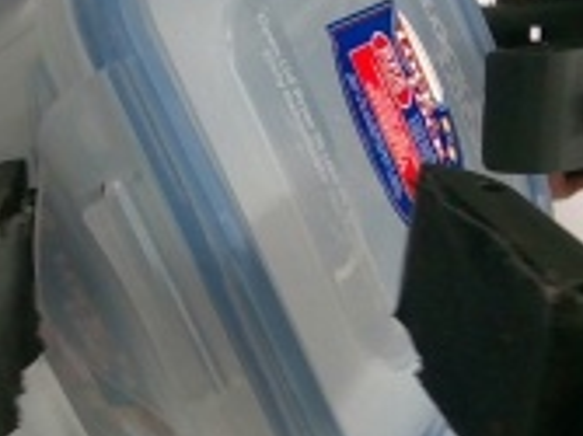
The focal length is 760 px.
viewer distance to the container at (249, 179) ... 93mm
